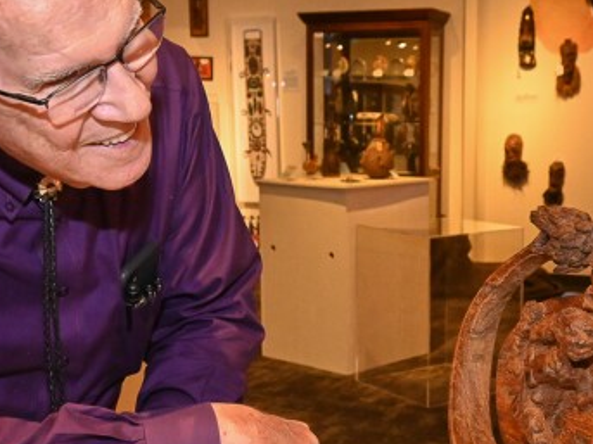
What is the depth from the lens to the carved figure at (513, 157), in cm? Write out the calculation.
Edges: (515, 134), (515, 188)
Real size across the line of sight: about 39.8 cm
Size in the image = 188 - 134 = 54 px
Focal length: about 980 px
Depth = focal length * real size / size in the image = 980 * 39.8 / 54 = 722.3 cm
